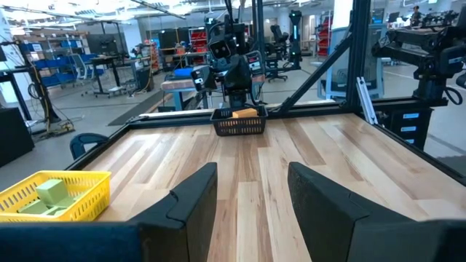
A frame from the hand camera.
Question: Tell me whether the teal block at (x=52, y=192) is left or right of the end effector.
(A) right
(B) left
Answer: B

Question: How far in front of the end effector tip, along its axis, is the teal block at (x=52, y=192)?
(A) 234 millimeters
(B) 117 millimeters
Answer: A

